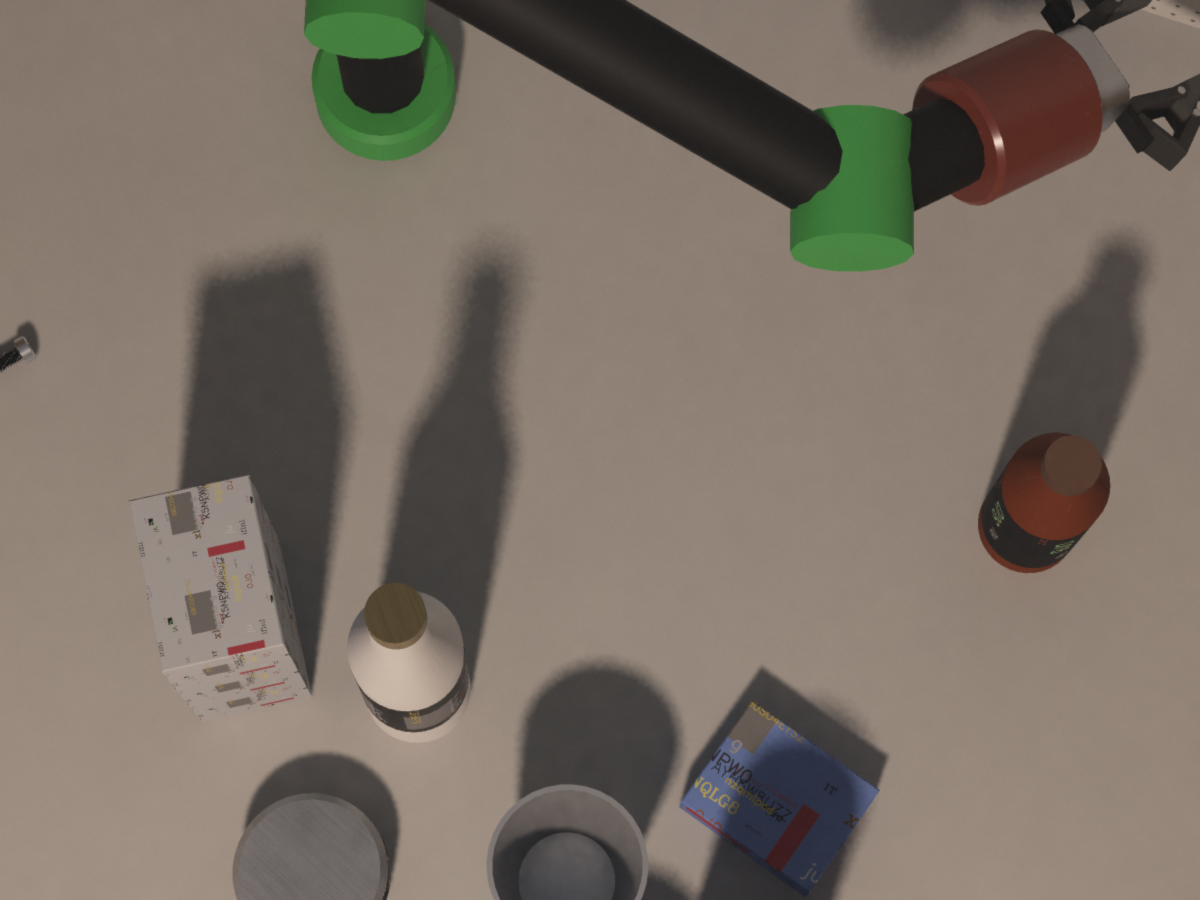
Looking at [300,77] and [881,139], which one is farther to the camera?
[300,77]

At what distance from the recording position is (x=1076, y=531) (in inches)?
58.89

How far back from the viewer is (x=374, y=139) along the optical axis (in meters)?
1.620

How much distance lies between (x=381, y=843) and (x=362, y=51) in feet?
1.416

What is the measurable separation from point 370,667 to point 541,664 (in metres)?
0.185

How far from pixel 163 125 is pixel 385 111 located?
14.0 cm

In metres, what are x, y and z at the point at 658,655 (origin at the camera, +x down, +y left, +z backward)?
(0.117, -0.033, -1.581)

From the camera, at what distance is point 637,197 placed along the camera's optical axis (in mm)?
1648

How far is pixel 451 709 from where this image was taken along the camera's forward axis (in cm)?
150.9

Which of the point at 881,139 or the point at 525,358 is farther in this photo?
the point at 525,358

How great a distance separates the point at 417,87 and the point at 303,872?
456 mm

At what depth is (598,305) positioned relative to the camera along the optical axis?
1.632 metres

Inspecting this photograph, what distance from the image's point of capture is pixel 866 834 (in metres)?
1.558

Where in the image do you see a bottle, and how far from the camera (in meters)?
(1044, 502), 1.481 meters

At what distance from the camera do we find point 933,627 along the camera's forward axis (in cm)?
158.7

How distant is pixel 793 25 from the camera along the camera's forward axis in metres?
1.677

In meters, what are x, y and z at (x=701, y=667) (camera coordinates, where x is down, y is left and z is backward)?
(0.124, -0.058, -1.579)

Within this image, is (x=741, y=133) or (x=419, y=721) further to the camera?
(x=419, y=721)
